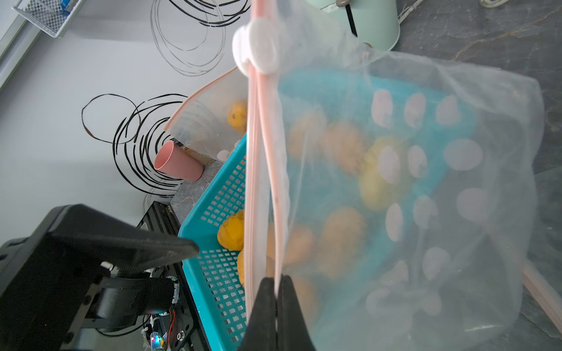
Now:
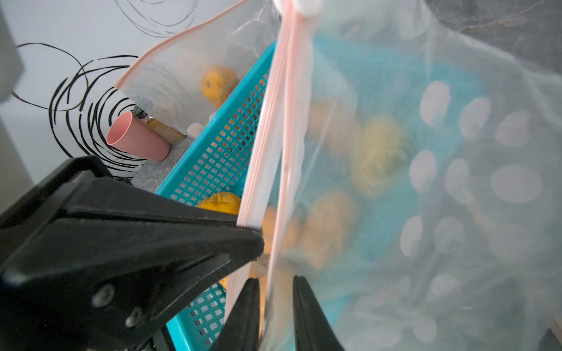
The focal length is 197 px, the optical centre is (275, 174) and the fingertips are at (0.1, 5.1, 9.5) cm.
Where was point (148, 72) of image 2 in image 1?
[186, 115]
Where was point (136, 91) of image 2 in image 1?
[178, 131]
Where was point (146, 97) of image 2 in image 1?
[185, 134]
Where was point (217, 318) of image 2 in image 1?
[239, 313]
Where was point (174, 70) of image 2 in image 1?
[206, 110]
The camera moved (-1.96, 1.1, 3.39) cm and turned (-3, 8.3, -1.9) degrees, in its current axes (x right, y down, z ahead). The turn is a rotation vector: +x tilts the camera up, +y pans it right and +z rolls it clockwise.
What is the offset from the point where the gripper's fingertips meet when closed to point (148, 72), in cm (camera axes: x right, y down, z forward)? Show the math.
Same point in image 1: (186, 115)
Lens distortion: small
With the camera's turn undone = (186, 115) rotated by (3, -8.3, 1.9) degrees = (149, 94)
Parallax in y = 94 - 72 = 22 px
Pixels from centre = 94 - 174 = -80 px
Depth = (focal length * move down - pixels from centre * move ahead) / parallax = (197 * 1.1 - (-80) * 3.39) / 22 = (216.7 - (-271.2)) / 22 = 487.9 / 22 = 22.2 cm
Right of the camera: about -14.4 cm
Down from the camera: about -10.8 cm
Offset = (right, down, depth) - fingertips = (-14.4, -10.8, 22.2) - (0.1, 5.1, 9.5) = (-14.5, -15.9, 12.7) cm
Between the fingers? no
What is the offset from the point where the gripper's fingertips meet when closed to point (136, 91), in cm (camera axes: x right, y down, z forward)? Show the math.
Same point in image 1: (178, 131)
Lens distortion: small, but non-square pixels can throw off triangulation
Depth: about 22.9 cm
Right of the camera: about -16.2 cm
Down from the camera: about -9.0 cm
Offset = (right, down, depth) - fingertips = (-16.2, -9.0, 22.9) - (0.1, 5.1, 9.5) = (-16.3, -14.1, 13.4) cm
Between the fingers? no
